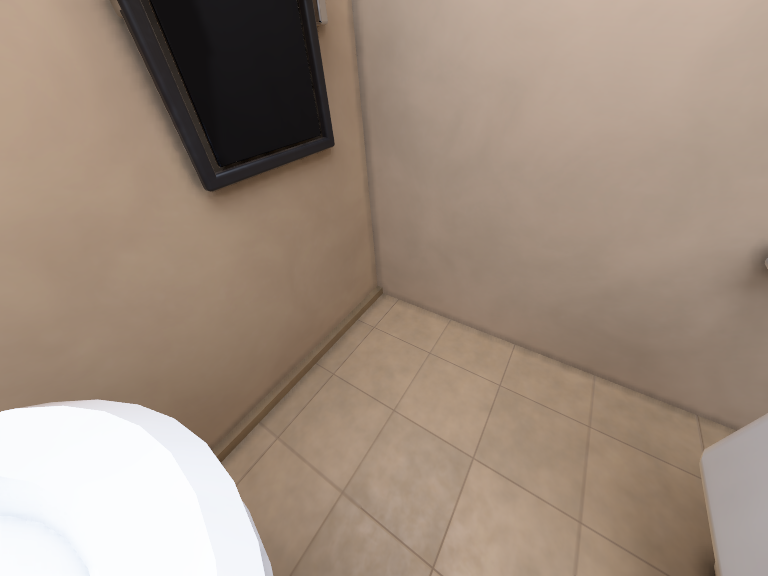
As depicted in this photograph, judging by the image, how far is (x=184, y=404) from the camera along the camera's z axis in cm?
94.4

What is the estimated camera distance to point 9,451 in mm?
246

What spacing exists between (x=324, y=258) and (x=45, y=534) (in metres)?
1.134

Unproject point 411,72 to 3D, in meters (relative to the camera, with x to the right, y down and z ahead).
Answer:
(0.101, -0.788, 1.016)

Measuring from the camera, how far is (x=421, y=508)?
0.968m

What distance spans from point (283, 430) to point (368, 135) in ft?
4.443

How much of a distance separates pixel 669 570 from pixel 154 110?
73.58 inches

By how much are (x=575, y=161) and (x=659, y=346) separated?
801 mm

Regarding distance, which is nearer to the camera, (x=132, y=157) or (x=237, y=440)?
(x=132, y=157)

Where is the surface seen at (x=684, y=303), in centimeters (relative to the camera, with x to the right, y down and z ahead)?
(103.4, 5.3, 95.6)

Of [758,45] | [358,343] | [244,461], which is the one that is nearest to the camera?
[758,45]

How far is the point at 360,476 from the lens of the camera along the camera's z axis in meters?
1.052

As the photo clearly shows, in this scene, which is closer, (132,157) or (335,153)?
(132,157)

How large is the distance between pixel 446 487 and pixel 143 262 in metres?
1.197

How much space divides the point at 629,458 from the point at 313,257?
4.852 ft

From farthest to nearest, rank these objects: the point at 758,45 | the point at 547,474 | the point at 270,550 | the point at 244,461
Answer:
the point at 244,461, the point at 547,474, the point at 270,550, the point at 758,45

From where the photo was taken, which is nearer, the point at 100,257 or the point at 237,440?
the point at 100,257

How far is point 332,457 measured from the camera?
1.107 meters

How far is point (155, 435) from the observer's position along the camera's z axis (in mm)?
252

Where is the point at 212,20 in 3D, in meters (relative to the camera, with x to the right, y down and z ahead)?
(-0.404, -0.630, 0.655)

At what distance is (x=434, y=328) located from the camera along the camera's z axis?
1592 mm

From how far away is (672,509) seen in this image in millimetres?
929

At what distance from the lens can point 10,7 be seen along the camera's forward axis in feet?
1.501
